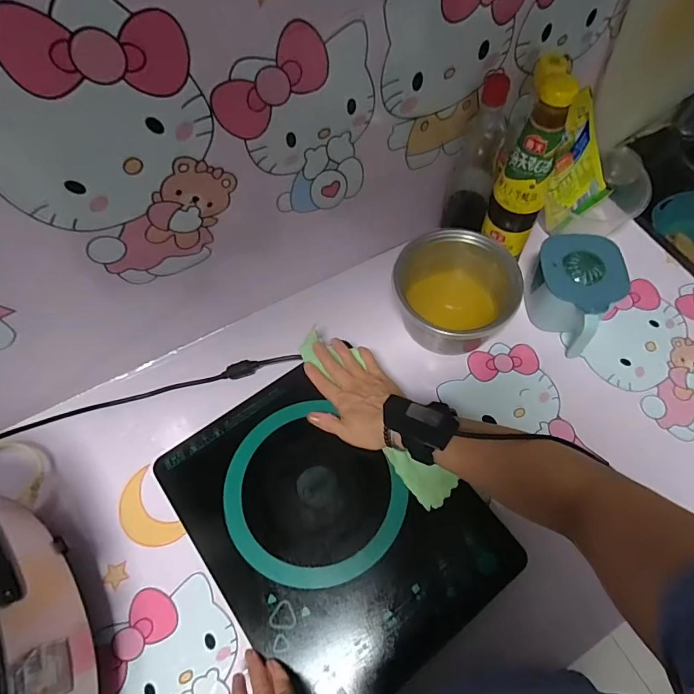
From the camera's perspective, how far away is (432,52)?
0.448 meters

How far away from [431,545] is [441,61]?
0.514 m

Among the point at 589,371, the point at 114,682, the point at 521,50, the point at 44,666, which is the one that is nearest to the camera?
the point at 44,666

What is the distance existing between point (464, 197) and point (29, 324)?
0.568 meters

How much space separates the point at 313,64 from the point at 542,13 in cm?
27.1

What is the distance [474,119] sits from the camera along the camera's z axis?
20.63 inches

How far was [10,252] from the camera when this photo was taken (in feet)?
1.665

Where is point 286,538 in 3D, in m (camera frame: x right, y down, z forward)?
(-0.065, 0.210, 0.449)

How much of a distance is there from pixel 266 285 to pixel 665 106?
0.735m

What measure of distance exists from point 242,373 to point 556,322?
446 millimetres

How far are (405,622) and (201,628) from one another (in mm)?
225

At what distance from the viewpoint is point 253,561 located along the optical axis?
1.441 feet

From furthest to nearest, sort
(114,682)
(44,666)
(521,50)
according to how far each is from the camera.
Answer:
(521,50) → (114,682) → (44,666)

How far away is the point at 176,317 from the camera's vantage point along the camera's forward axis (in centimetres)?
67.7

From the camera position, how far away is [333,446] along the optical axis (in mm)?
482

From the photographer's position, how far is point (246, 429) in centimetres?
50.6

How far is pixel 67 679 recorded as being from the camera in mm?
371

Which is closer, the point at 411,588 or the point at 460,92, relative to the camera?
the point at 411,588

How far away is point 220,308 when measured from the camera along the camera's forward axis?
72.8cm

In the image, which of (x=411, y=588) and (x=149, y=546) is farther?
(x=149, y=546)

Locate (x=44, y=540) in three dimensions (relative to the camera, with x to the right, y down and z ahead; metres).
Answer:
(-0.310, 0.202, 0.447)

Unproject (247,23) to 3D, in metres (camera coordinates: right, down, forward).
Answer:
(-0.074, -0.246, 0.353)
